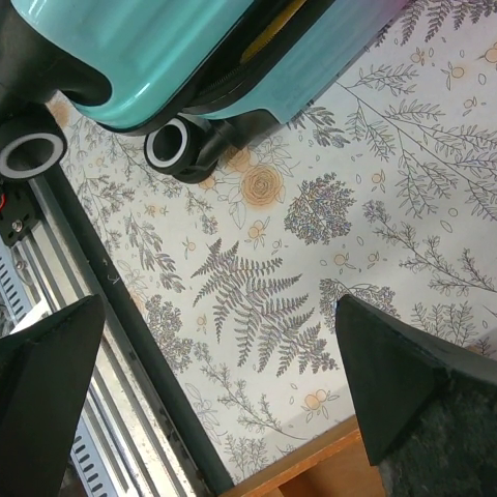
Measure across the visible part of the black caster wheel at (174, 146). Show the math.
Real span ≈ 5.7 cm
Edges: (148, 164), (201, 129)
Span in pixels = √((201 − 148)² + (164 − 129)²) = 64 px
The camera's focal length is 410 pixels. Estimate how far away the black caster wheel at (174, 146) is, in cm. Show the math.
Distance = focal length × real span / span in pixels = 410 × 5.7 / 64 = 36.5 cm
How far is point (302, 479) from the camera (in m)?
0.327
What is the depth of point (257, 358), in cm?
36.6
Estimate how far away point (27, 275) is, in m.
0.507
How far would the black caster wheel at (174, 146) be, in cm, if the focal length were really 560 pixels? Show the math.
Distance = focal length × real span / span in pixels = 560 × 5.7 / 64 = 49.9 cm
